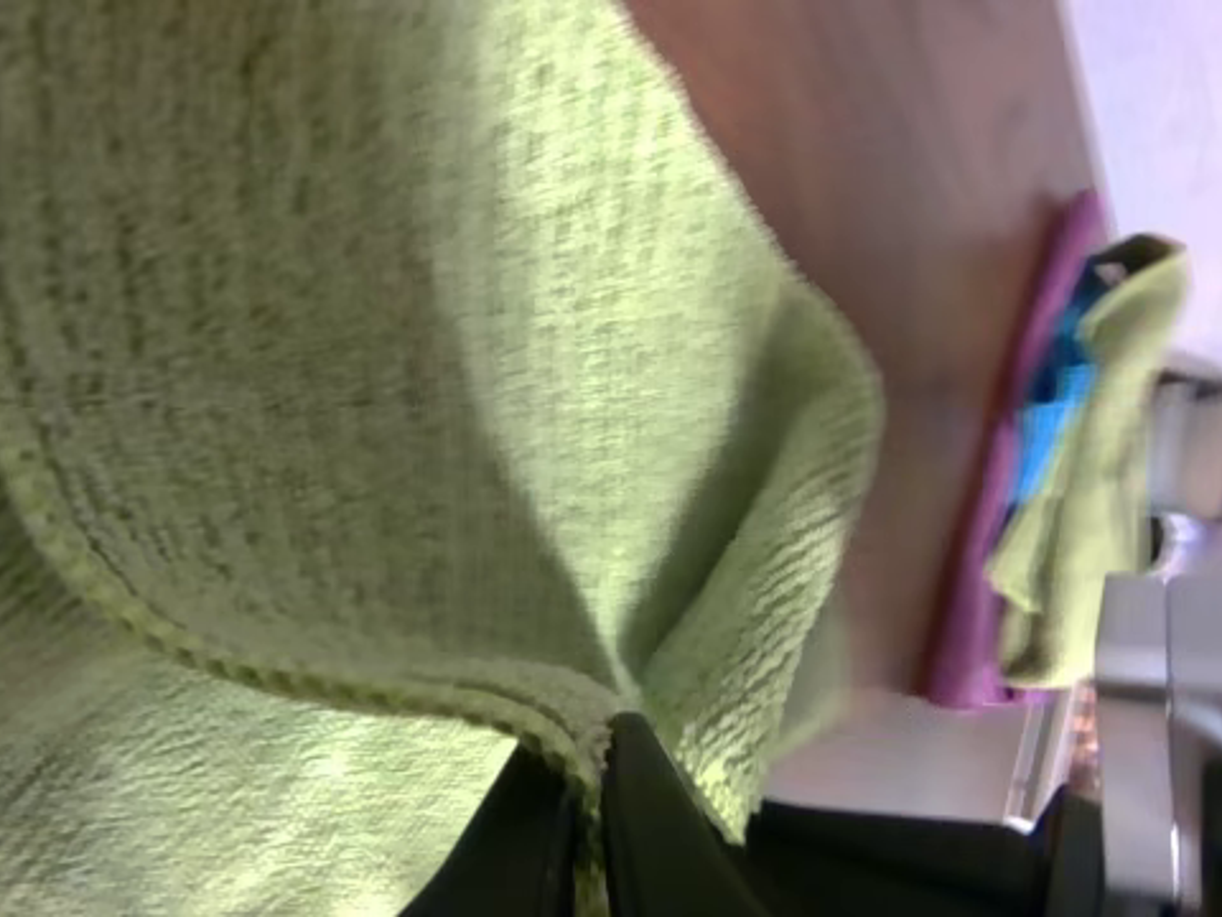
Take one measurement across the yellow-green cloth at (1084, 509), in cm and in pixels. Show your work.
Actual size ≈ 25.9 cm
Opposite edges: (1024, 686), (1175, 245)
Size in the image = √((1175 - 1024)² + (686 - 245)²) = 466 px
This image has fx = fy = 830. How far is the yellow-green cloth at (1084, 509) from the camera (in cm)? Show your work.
Depth = focal length · actual size / size in the image = 830 · 25.9 / 466 = 46.1 cm
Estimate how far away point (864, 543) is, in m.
0.312
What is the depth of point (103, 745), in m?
0.093
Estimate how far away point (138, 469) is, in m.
0.091
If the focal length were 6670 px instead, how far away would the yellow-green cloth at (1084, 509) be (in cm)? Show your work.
Depth = focal length · actual size / size in the image = 6670 · 25.9 / 466 = 370.7 cm
